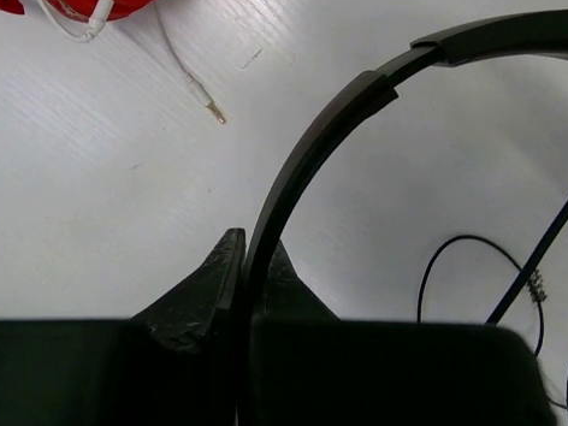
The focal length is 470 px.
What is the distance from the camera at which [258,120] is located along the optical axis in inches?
11.38

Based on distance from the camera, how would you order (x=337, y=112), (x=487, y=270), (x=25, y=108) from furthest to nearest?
(x=487, y=270) > (x=25, y=108) > (x=337, y=112)

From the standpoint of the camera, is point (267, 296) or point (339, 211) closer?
point (267, 296)

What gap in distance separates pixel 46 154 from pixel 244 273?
25.0 centimetres

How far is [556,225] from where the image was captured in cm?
30.6

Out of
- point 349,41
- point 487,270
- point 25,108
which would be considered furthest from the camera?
point 487,270

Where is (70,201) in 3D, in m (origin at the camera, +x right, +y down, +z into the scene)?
(-0.145, -0.008, 0.315)

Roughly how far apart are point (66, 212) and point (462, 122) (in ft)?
0.865

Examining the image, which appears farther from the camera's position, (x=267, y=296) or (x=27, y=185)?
(x=27, y=185)

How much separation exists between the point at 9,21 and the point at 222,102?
137mm

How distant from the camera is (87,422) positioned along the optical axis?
3.3cm

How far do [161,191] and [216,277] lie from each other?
21.7 centimetres

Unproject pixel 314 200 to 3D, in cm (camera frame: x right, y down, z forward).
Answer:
(2.0, -0.8, 30.7)

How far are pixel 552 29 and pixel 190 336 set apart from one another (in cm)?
7.9

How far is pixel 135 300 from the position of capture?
0.342 m

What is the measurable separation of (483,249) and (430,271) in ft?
0.121

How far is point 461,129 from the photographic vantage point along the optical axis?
286mm

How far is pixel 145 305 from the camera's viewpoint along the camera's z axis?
0.343m

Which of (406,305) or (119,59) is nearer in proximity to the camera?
(119,59)

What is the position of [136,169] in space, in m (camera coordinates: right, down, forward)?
(-0.096, -0.029, 0.305)

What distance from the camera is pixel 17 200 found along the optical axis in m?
0.317

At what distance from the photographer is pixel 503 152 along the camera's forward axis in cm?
29.0

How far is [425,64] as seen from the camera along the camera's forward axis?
3.31 inches
